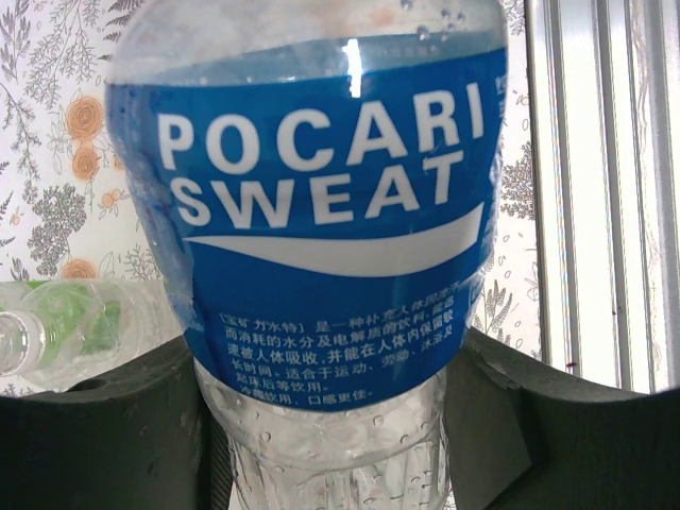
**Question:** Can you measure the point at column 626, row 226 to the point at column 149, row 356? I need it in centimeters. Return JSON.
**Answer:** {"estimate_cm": 30}

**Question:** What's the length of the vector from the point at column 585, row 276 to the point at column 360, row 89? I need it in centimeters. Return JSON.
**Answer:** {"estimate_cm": 28}

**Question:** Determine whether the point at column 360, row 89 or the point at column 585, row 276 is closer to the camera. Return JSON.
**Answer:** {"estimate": "point at column 360, row 89"}

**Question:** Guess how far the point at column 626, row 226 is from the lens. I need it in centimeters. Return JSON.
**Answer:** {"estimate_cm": 27}

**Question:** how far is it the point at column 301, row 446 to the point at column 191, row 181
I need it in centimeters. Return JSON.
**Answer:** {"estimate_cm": 6}

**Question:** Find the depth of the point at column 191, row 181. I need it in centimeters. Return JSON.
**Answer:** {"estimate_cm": 6}

